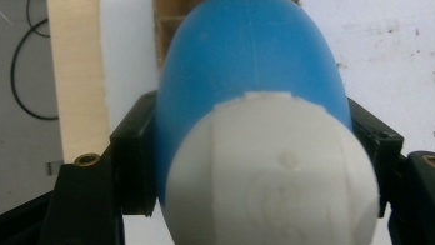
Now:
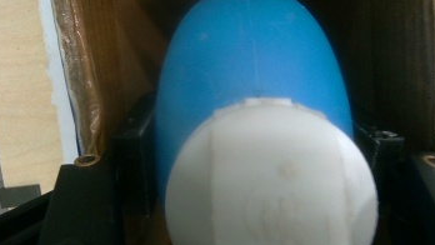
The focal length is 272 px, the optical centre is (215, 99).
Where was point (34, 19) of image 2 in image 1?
[95, 46]
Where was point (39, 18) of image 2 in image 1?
[98, 46]
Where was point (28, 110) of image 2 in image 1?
[86, 109]
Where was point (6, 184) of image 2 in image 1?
[66, 161]
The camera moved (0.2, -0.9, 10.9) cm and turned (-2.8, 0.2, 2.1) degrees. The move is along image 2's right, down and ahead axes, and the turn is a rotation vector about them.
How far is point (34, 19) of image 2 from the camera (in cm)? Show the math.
Same point in image 1: (95, 46)
Lens distortion: small
Without the rotation = (95, 46) rotated by (2.8, -0.2, -2.1) degrees = (90, 36)
Parallax in x = 90 − 34 = 56 px
Pixels from centre = 90 − 215 = -125 px
Depth = (focal length × move right − pixels from centre × move ahead) ÷ parallax = (272 × 0.2 − (-125) × 10.9) ÷ 56 = (54.4 − (-1362.5)) ÷ 56 = 1416.9 ÷ 56 = 25.3 cm
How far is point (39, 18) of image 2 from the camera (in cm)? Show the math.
Same point in image 1: (98, 46)
Lens distortion: small
Without the rotation = (98, 46) rotated by (2.8, -0.2, -2.1) degrees = (94, 36)
Parallax in x = 94 − 39 = 55 px
Pixels from centre = 94 − 215 = -121 px
Depth = (focal length × move right − pixels from centre × move ahead) ÷ parallax = (272 × 0.2 − (-121) × 10.9) ÷ 55 = (54.4 − (-1318.9)) ÷ 55 = 1373.3 ÷ 55 = 25.0 cm
